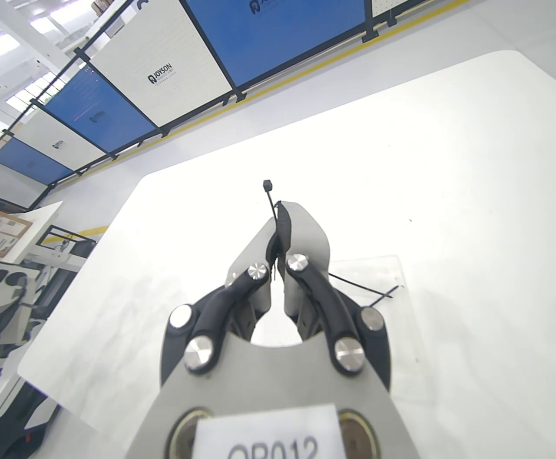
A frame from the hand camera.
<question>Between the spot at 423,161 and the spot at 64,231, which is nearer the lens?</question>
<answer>the spot at 423,161</answer>
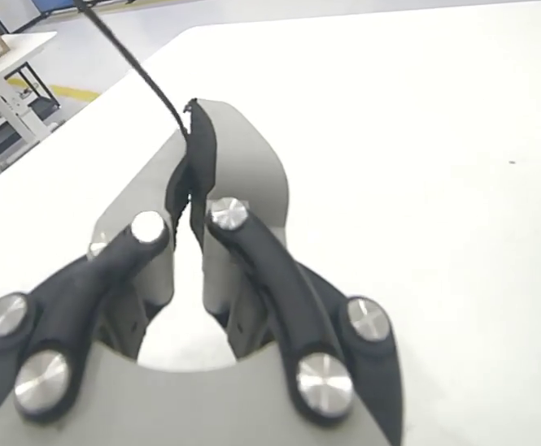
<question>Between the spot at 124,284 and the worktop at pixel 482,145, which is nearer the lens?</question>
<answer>the spot at 124,284</answer>
